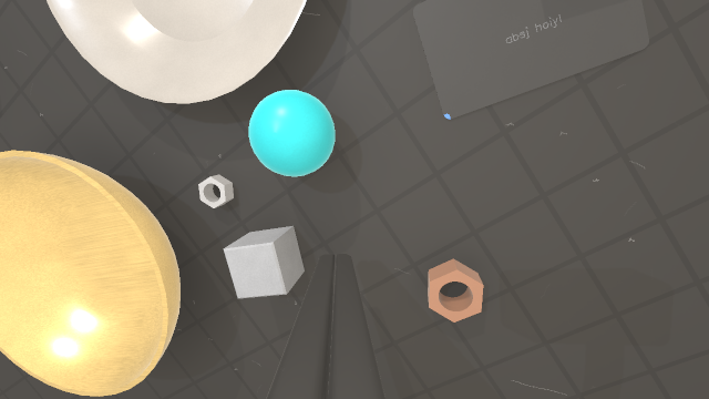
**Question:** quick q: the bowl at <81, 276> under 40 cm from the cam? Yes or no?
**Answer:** Yes

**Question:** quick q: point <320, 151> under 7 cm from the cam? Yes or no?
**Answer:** No

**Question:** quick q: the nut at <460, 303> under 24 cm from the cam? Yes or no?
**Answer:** Yes

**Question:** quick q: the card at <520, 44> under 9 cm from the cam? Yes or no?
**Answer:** No

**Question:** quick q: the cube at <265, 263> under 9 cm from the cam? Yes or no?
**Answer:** No

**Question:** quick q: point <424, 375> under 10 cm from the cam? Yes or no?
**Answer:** No

